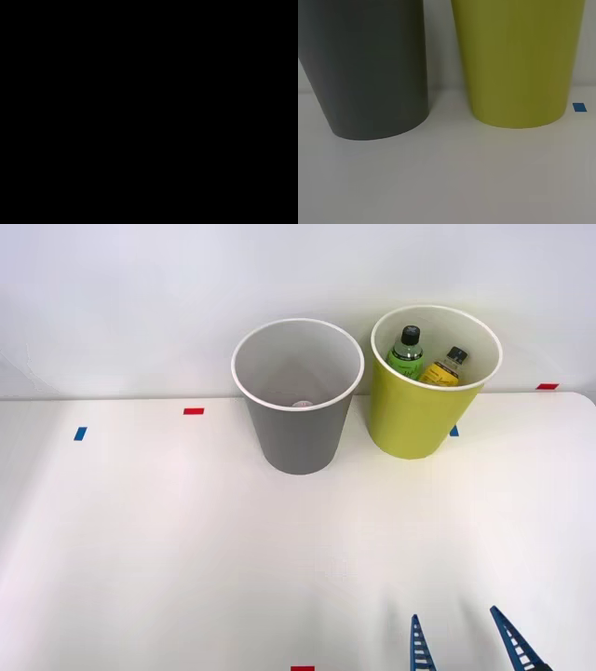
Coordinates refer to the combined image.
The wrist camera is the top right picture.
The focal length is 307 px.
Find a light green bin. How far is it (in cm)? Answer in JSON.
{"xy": [520, 36], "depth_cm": 37.9}
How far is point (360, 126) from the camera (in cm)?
43.1
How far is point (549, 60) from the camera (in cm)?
40.2
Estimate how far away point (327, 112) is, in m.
0.436
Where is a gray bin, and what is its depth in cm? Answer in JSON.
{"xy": [368, 51], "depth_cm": 37.9}
